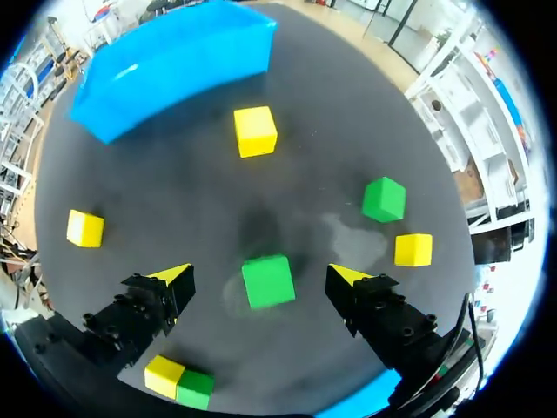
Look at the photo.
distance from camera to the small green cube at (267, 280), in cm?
10.2 cm, roughly.
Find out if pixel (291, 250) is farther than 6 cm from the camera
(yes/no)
Yes
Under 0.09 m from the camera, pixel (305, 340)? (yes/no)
No
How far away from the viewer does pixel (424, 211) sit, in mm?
Looks like 155 mm.
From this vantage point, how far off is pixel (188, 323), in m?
The camera is 0.119 m from pixel (188, 323).
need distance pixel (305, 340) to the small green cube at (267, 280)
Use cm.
Around 7.9 cm, point to point.
